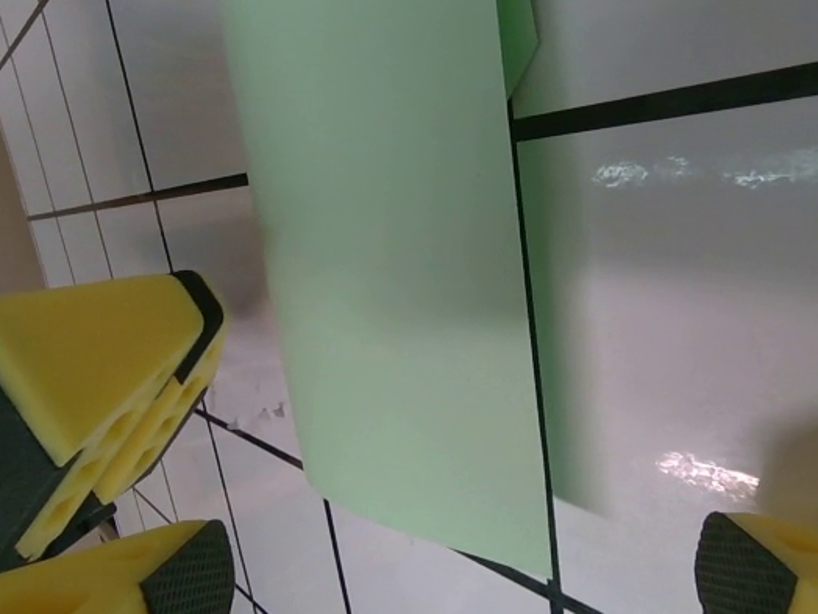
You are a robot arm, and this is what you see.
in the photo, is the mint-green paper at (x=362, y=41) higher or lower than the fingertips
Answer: higher
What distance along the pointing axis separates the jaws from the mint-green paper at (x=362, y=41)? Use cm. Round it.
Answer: ~7 cm
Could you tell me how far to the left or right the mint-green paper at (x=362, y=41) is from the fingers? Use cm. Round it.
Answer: left by 2 cm
